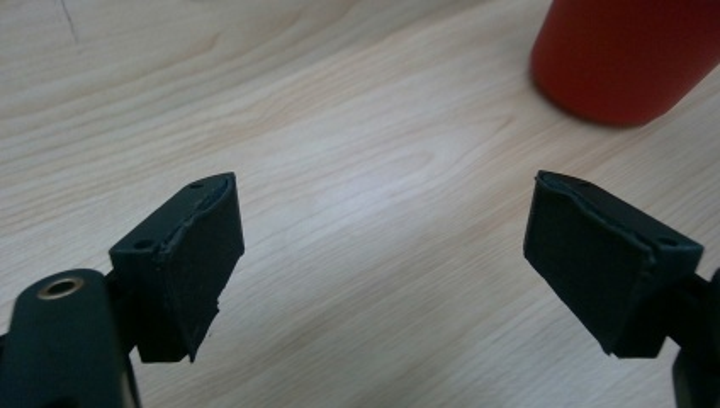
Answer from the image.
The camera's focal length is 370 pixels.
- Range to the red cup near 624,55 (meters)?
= 0.15
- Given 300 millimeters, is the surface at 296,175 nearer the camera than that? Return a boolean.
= True
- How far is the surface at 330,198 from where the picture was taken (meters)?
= 0.15
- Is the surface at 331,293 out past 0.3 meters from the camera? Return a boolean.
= False
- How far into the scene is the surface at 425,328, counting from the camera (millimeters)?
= 127
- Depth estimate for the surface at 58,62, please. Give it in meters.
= 0.20
